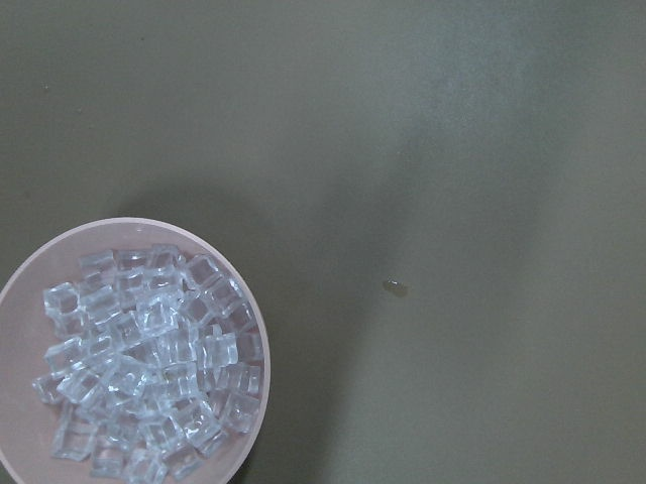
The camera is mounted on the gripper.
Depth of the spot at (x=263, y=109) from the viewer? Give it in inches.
16.4 in
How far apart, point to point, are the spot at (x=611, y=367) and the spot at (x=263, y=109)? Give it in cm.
35.7 cm
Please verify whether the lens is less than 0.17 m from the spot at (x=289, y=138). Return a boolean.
false
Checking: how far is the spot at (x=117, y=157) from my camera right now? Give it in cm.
42.4 cm
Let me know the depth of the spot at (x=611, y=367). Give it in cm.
36.6 cm
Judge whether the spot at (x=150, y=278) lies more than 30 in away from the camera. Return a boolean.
false
